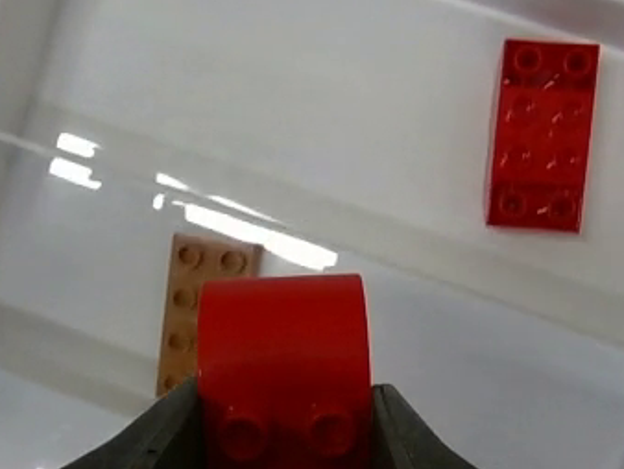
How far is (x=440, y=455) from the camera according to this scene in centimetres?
9.9

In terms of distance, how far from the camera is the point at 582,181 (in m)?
0.24

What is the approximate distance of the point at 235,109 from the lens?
0.910 ft

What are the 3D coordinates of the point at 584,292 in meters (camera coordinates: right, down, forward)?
(0.099, 0.021, 0.262)

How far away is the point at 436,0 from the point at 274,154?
81mm

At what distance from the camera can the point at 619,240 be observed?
0.26 metres

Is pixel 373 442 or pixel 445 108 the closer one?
pixel 373 442

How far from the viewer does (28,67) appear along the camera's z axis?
27.7cm

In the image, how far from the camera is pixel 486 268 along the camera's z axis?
0.27m

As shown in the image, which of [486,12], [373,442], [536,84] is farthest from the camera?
[486,12]

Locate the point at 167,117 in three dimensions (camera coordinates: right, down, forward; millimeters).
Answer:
(-55, -44, 280)

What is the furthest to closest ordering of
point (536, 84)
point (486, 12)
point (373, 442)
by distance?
point (486, 12)
point (536, 84)
point (373, 442)

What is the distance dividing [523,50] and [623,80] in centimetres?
4.6

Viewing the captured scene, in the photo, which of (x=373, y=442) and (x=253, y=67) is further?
(x=253, y=67)

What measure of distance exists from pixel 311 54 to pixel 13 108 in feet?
0.37

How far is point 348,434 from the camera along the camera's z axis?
0.13 m

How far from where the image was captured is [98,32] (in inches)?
11.17

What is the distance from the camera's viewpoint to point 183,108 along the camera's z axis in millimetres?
279

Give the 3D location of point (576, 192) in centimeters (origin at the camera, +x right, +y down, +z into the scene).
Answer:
(8.9, -1.4, 24.5)

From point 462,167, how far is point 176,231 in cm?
11.0

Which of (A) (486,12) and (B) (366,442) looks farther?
(A) (486,12)

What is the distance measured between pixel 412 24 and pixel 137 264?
0.446 feet

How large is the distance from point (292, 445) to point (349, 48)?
0.18m
